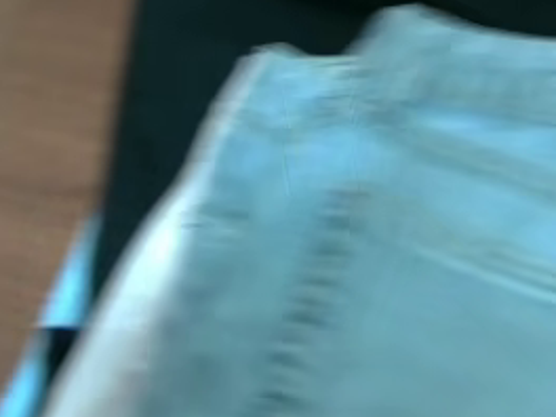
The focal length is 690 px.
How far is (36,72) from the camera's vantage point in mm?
434

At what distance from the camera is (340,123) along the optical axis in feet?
1.052

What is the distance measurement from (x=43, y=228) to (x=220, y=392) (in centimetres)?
17.1

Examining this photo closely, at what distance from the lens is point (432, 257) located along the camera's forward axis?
0.292m

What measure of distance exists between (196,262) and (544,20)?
19.8 centimetres

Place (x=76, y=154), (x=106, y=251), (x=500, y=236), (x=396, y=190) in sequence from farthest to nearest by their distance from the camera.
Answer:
(x=76, y=154), (x=106, y=251), (x=396, y=190), (x=500, y=236)

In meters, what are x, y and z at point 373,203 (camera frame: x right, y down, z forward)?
(0.043, -0.003, 0.307)

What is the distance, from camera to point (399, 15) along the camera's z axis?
337mm

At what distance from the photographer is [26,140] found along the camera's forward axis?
1.387 feet

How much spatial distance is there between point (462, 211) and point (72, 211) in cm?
22.5

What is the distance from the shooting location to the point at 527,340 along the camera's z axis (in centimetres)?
26.9

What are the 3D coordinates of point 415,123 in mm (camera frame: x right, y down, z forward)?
(63, -39, 308)

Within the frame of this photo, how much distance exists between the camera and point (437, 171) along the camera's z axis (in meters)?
0.300

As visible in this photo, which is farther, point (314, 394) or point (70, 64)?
point (70, 64)

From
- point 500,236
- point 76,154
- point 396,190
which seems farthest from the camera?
point 76,154

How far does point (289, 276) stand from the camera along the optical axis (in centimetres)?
30.6

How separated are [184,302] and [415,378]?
0.346ft

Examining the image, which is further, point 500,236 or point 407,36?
point 407,36

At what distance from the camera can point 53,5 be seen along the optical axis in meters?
0.445

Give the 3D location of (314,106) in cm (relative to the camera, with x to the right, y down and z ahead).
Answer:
(1.8, -4.9, 32.8)

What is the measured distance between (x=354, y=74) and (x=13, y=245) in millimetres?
225

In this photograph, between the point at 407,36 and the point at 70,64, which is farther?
the point at 70,64

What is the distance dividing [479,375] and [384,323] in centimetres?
4.3
